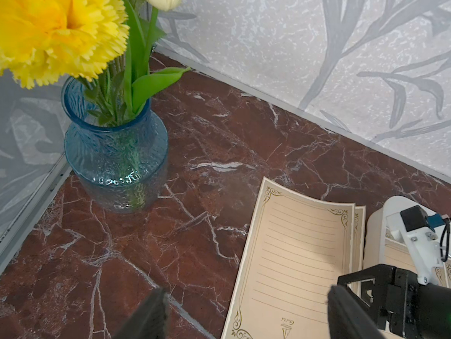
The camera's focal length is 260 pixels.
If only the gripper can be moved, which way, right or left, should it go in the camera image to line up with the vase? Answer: Left
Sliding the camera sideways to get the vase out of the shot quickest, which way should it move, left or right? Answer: Right
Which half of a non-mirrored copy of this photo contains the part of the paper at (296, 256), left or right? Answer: Right
